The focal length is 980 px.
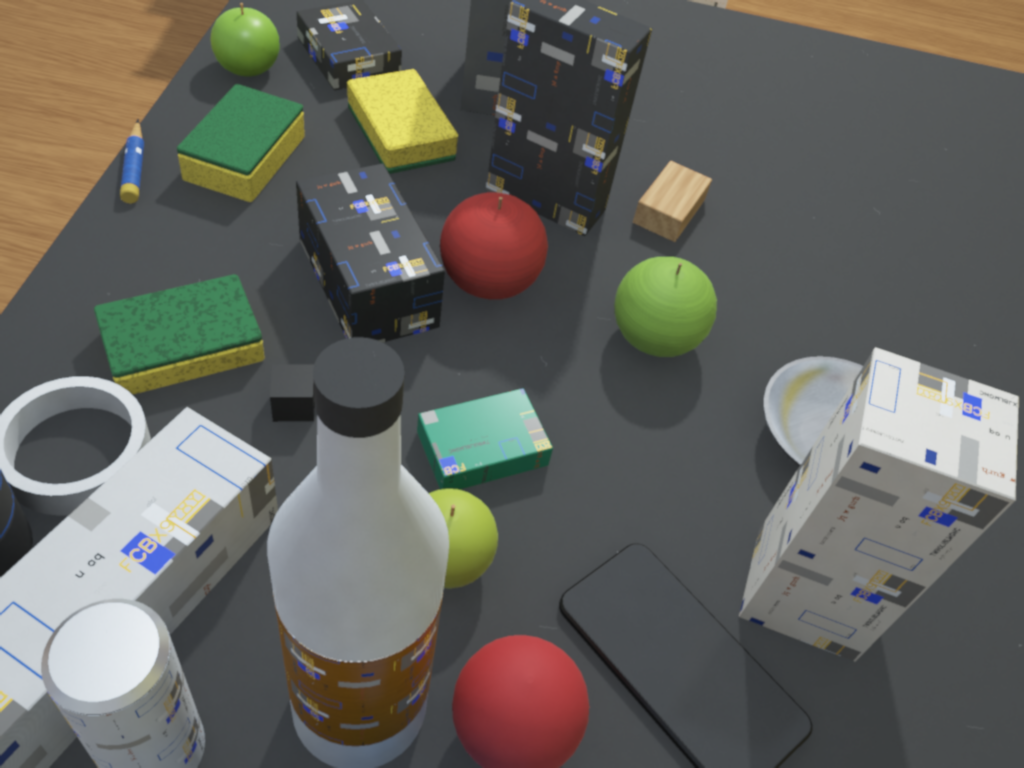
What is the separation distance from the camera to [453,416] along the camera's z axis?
0.663 m

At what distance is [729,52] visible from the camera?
1.029m

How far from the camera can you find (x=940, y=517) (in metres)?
0.487

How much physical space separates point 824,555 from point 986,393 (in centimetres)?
12.2

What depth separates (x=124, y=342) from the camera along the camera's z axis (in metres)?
0.662

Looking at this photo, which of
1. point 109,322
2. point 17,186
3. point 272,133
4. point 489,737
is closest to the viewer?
point 489,737

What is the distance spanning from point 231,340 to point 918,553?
454mm

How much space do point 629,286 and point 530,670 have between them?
31.3 cm

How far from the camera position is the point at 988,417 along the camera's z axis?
1.608 ft

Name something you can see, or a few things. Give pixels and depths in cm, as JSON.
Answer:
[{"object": "bottle", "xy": [358, 569], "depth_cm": 37.7}, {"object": "sponge", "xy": [179, 334], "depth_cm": 67.2}]

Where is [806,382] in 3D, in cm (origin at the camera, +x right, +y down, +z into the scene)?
(22.2, -0.1, 73.4)

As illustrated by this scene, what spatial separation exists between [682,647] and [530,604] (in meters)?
0.096

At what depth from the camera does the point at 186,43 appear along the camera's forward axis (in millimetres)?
1939

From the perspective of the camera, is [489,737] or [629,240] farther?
[629,240]

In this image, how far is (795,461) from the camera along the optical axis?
2.200 feet

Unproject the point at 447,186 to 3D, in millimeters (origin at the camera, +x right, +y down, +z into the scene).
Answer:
(-56, -170, 842)

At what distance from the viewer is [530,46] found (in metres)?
0.724

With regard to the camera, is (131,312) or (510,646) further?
(131,312)
